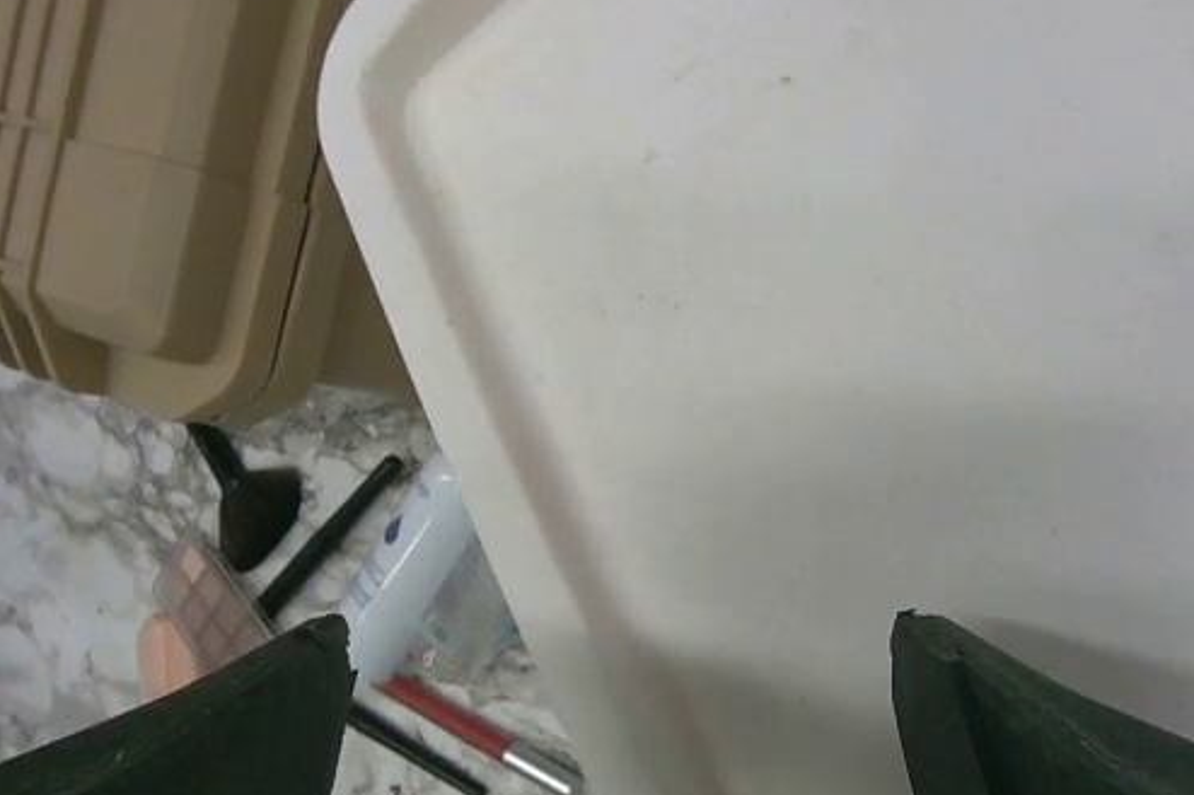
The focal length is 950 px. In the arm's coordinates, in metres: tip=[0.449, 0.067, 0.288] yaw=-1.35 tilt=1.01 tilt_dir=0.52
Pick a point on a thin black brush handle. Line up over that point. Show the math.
Thin black brush handle: at (329, 537)
Where the gripper would land: (700, 624)
Gap right in the image ~ -0.320 m
Gap up in the image ~ 0.034 m
Image right, in the arm's axes = (cos(yaw), sin(yaw)) = (cos(-1.35), sin(-1.35)) = (0.219, -0.976)
Image up, in the arm's axes = (-sin(yaw), cos(yaw)) = (0.976, 0.219)
Move = gap right * image right + gap up * image up = -0.320 * (0.219, -0.976) + 0.034 * (0.976, 0.219) = (-0.037, 0.320) m
Target = tip + move = (0.449, 0.067) + (-0.037, 0.320) = (0.412, 0.387) m
Length of the move = sqrt((-0.037)**2 + 0.320**2) = 0.322 m
Lined up before the move (within 0.02 m)? 0.322 >= 0.02, so no
